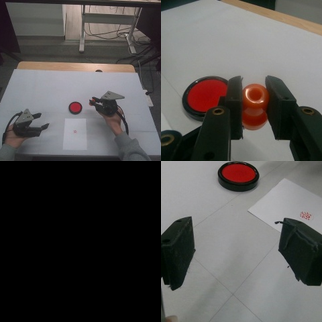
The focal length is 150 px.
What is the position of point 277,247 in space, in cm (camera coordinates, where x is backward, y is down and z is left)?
(-18.2, 0.7, -4.3)

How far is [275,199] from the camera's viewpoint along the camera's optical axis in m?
0.230

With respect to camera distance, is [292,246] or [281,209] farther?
[281,209]

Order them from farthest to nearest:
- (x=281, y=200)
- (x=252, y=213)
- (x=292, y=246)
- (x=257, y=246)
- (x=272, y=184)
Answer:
1. (x=272, y=184)
2. (x=281, y=200)
3. (x=252, y=213)
4. (x=257, y=246)
5. (x=292, y=246)

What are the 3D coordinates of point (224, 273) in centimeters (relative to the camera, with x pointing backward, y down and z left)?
(-15.3, 3.4, 1.8)

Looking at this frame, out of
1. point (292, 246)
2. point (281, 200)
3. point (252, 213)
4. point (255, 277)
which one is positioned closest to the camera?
point (292, 246)

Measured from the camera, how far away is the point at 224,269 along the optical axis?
156 millimetres

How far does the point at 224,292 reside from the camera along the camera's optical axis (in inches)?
5.59

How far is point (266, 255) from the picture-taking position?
172 millimetres

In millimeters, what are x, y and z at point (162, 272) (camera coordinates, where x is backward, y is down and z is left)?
(-71, 16, 41)

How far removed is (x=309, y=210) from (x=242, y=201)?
100 mm

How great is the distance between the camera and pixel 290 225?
9.7 centimetres

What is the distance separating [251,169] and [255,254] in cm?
15.6

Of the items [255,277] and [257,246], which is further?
[257,246]

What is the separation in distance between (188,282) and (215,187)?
157 millimetres

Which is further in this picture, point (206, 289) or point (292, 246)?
point (206, 289)

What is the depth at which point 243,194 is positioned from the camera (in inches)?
9.02

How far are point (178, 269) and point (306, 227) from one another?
7.8cm

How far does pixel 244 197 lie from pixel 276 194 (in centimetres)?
5.4

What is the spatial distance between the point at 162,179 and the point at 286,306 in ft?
0.831

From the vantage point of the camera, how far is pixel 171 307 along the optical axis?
0.126m

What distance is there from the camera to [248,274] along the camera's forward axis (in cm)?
15.6

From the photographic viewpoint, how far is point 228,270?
15.6 cm
